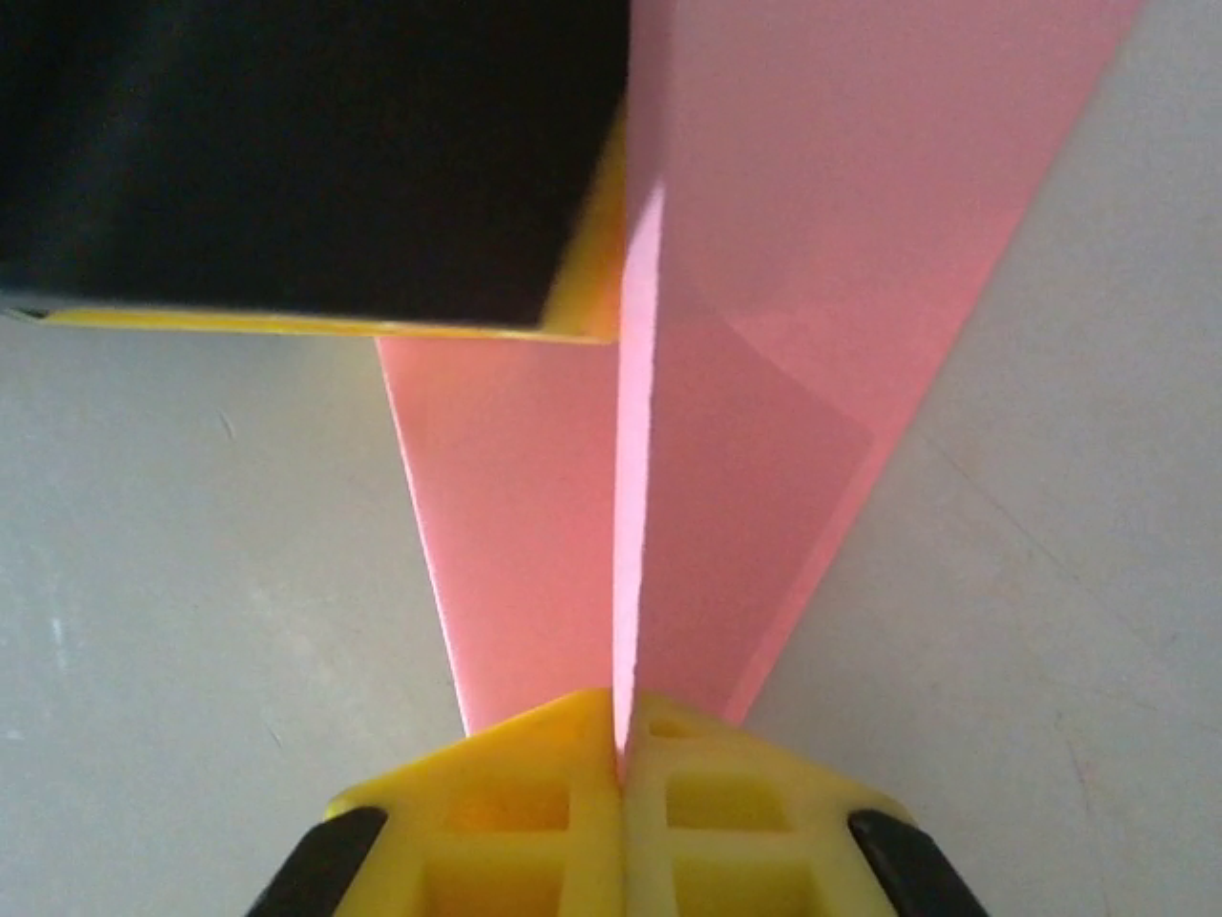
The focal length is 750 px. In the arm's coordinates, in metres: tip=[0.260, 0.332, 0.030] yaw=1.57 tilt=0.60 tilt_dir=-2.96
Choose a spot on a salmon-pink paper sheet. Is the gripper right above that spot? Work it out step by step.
Salmon-pink paper sheet: pixel (842, 157)
Spot straight below the gripper: (632, 699)
Gap right in the image ≈ 0.032 m
Gap up in the image ≈ 0.079 m
Image right, in the arm's axes = (cos(yaw), sin(yaw)) = (cos(1.57), sin(1.57)) = (0.001, 1.000)
Image up, in the arm's axes = (-sin(yaw), cos(yaw)) = (-1.000, 0.001)
Move = gap right × image right + gap up × image up = 0.032 × (0.001, 1.000) + 0.079 × (-1.000, 0.001) = (-0.079, 0.032) m
New position = tip + move = (0.260, 0.332) + (-0.079, 0.032) = (0.181, 0.364) m
Length of the move = √((-0.079)² + 0.032²) = 0.085 m
Lined up (within 0.02 m)? 0.085 ≥ 0.02, so no
